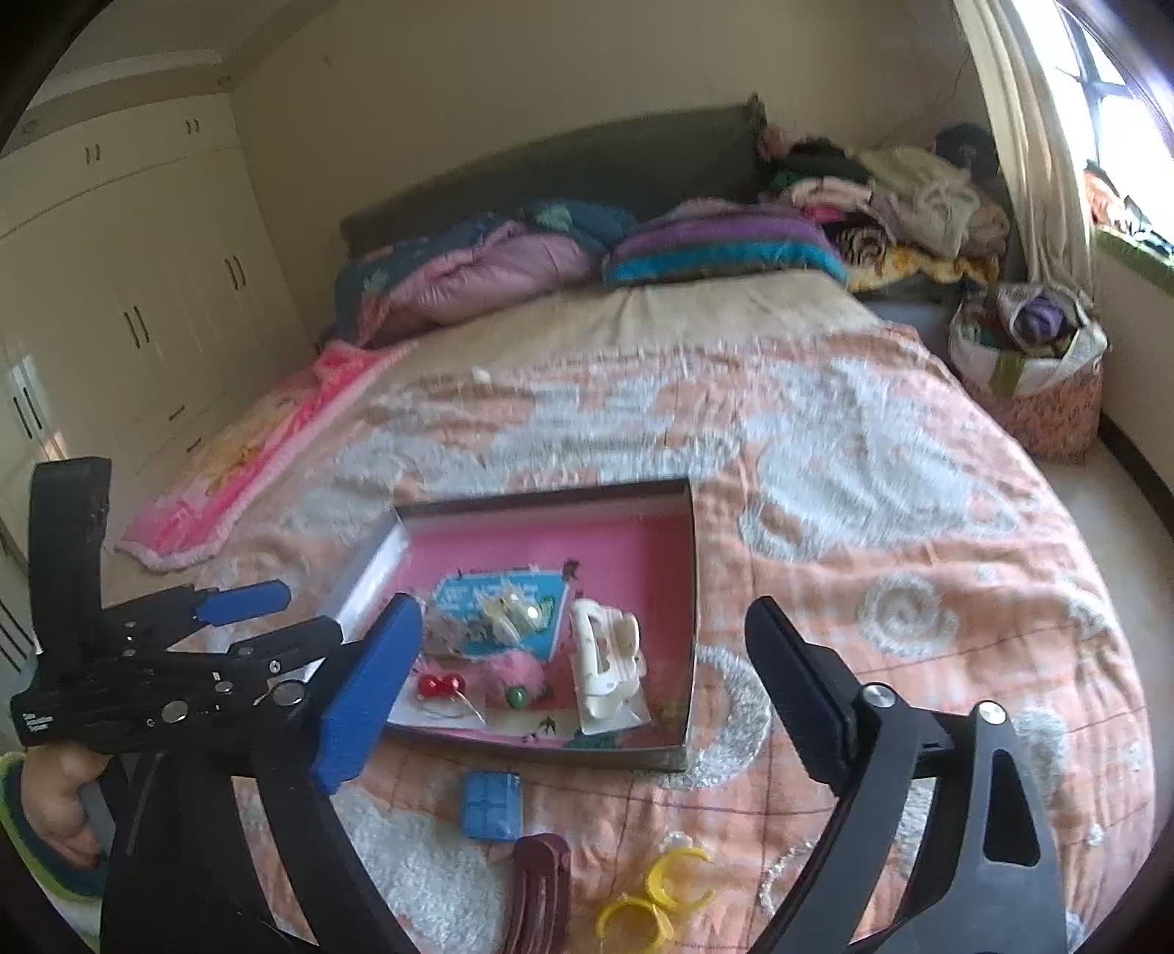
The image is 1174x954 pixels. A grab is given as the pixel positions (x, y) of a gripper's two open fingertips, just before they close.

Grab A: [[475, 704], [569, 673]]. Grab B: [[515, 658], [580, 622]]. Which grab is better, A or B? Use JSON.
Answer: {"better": "A", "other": "slips"}

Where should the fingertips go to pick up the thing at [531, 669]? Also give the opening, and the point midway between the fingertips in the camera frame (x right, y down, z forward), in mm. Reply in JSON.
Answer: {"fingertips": [[484, 714], [558, 663]], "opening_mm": 60, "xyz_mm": [-40, 134, 267]}

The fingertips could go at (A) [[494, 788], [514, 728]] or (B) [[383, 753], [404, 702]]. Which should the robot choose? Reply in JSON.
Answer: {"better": "A", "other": "off_balance"}

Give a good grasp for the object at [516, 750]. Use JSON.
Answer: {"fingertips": [[514, 780], [517, 738]]}

